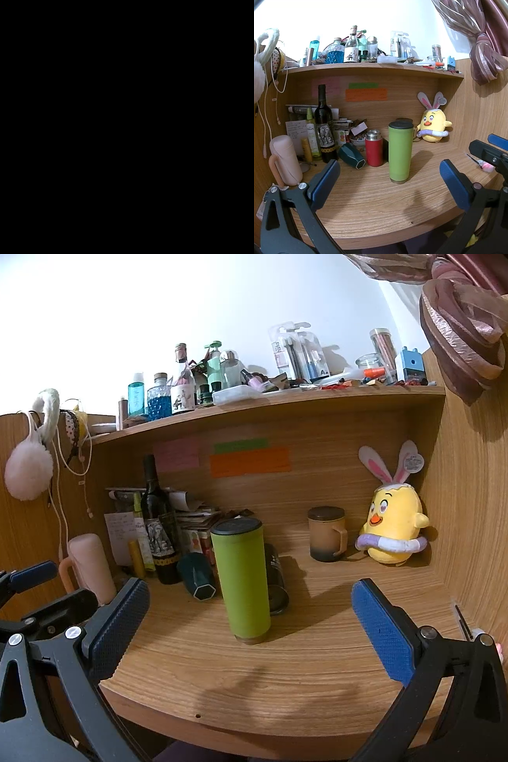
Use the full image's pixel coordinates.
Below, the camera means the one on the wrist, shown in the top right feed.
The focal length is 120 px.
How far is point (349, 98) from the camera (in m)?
0.558
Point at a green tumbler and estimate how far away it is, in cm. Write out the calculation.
Position in the image: (400, 151)
Opposite edges: (388, 151), (411, 151)
Size in pixels = 411 - 388 = 23 px
True size: about 6.1 cm
Distance = focal length * true size / size in pixels = 120 * 6.1 / 23 = 31.8 cm
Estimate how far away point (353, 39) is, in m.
0.332
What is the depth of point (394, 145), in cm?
29.8
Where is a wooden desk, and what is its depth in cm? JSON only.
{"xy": [371, 205], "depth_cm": 25.1}
